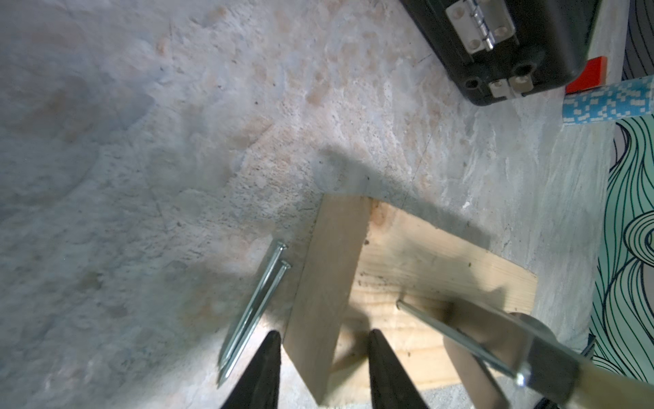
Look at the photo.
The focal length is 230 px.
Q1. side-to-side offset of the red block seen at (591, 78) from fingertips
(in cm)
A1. 34 cm to the right

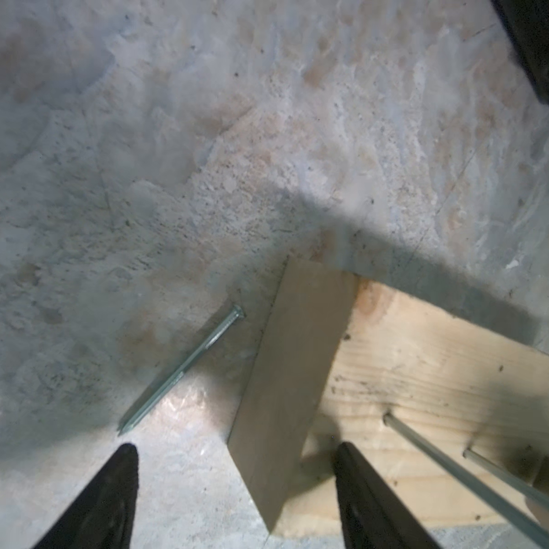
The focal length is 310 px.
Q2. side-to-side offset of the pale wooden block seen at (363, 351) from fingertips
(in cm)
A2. 4 cm to the right

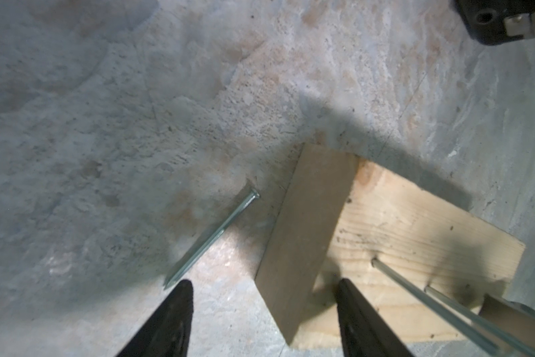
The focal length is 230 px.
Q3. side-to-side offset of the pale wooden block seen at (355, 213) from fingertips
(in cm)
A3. 4 cm to the right

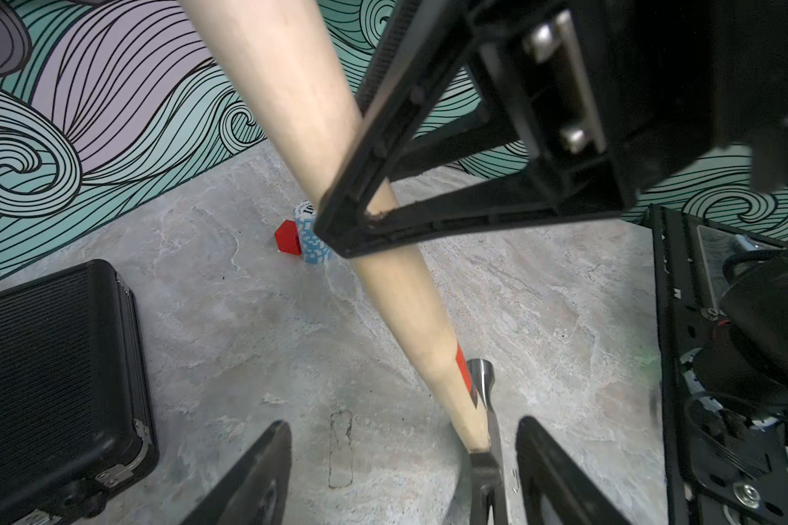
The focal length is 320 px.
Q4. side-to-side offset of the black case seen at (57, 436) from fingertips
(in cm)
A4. 24 cm to the left

